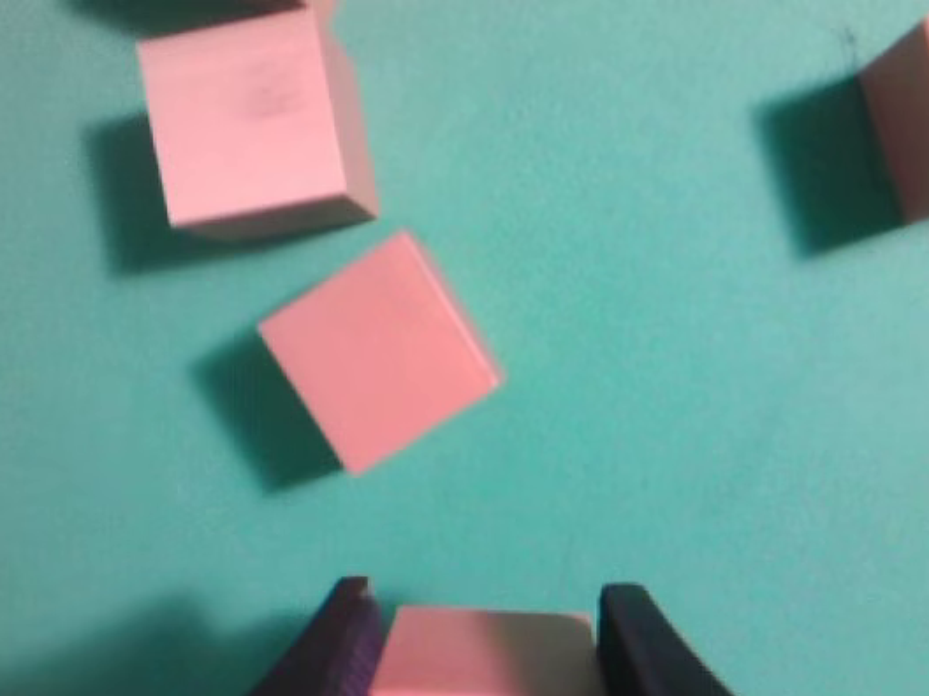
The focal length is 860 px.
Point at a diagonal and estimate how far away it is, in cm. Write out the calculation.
Pixel: (379, 350)
Edge pixels: (302, 403), (456, 305)
Span in the image = √((456 - 302)² + (403 - 305)²) = 183 px
Actual span ≈ 3.1 cm
Distance = focal length × actual span / span in the image = 860 × 3.1 / 183 = 14.6 cm
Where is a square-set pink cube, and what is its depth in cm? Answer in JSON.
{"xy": [252, 120], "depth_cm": 14.1}
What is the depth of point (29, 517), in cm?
17.9
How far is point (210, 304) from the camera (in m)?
0.17
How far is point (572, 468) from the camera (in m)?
0.17
